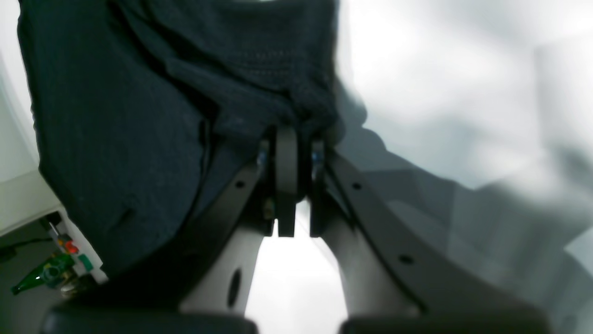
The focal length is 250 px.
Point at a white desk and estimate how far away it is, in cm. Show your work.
Location: (18, 199)
Edge pixels: (12, 178), (31, 220)
Size in the image = √((31 − 12)² + (220 − 178)²) = 46 px
Actual size ≈ 9.7 cm
Distance = focal length × actual size ÷ size in the image = 250 × 9.7 ÷ 46 = 52.7 cm
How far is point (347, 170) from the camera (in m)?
0.09
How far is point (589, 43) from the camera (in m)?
0.07
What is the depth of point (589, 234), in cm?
8.6
